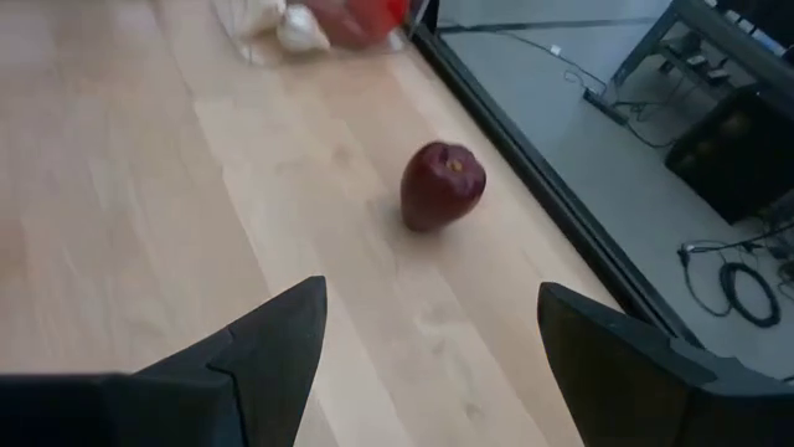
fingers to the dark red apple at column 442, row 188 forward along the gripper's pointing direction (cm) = 22.0
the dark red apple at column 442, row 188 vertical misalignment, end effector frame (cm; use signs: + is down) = 3.2
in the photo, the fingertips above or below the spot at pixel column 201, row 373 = above
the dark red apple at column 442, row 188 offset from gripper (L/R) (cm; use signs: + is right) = 2.2
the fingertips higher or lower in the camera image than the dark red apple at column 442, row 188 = lower
